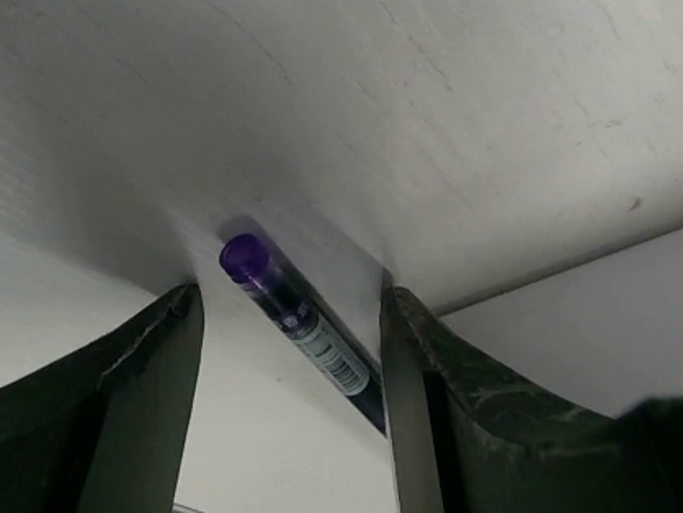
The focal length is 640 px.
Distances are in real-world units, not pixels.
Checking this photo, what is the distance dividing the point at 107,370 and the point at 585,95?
0.092 m

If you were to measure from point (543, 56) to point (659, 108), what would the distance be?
0.090 ft

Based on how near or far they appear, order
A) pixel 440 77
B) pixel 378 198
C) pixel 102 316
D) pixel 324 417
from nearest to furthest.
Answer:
pixel 440 77 → pixel 378 198 → pixel 102 316 → pixel 324 417

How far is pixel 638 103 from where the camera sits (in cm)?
11.7

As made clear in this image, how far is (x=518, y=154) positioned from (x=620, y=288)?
0.040 meters

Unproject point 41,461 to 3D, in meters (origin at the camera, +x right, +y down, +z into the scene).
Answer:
(-0.029, 0.020, 0.062)

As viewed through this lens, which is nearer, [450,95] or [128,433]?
[128,433]

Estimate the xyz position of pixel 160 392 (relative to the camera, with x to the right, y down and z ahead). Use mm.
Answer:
(-31, 23, 108)

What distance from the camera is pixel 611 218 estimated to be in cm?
14.0

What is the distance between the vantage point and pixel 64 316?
0.150m

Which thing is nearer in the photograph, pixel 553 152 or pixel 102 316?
pixel 553 152

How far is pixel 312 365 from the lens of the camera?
0.575 ft

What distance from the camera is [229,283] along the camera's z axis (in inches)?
5.73

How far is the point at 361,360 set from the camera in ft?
0.566

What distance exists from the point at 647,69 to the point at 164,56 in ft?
0.271

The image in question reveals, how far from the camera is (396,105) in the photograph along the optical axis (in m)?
0.113

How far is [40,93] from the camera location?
4.09 inches

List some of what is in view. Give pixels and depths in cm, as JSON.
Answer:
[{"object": "purple-capped pen", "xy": [321, 348], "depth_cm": 15.5}]
